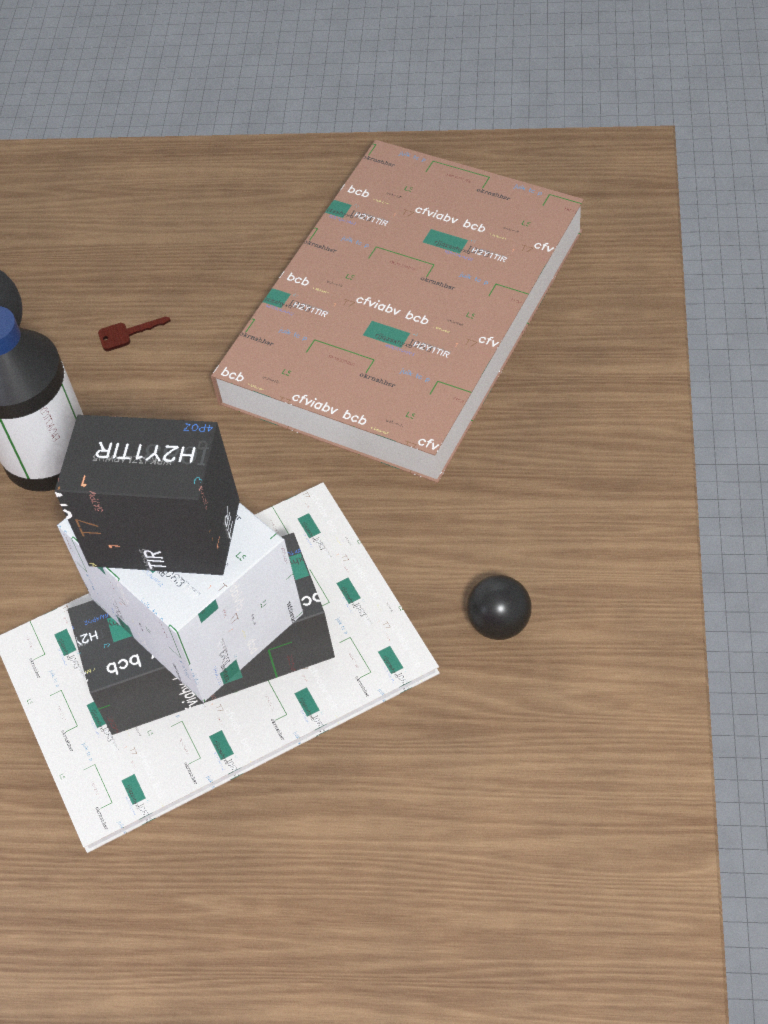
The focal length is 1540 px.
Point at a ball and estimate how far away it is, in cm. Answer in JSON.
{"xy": [499, 607], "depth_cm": 91.8}
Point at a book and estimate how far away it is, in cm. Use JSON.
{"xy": [401, 308], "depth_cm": 106.5}
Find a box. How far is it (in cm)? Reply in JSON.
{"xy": [149, 494], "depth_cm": 76.2}
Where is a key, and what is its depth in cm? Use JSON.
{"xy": [122, 333], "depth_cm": 111.2}
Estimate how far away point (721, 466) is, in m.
2.073
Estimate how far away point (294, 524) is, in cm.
99.9
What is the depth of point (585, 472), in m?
1.013
